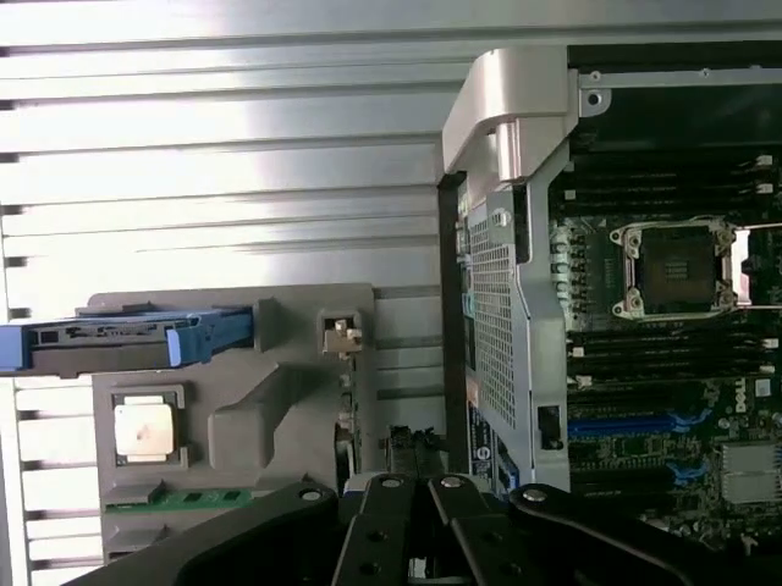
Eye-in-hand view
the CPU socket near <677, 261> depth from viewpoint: 36.1 centimeters.
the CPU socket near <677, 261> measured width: 8.0 centimeters.
